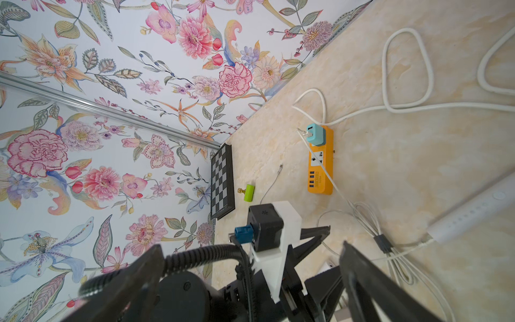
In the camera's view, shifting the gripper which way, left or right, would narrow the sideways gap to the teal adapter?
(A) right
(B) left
A
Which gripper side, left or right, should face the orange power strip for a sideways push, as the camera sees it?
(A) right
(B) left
A
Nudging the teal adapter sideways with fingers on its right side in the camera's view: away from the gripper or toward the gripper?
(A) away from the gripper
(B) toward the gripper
B
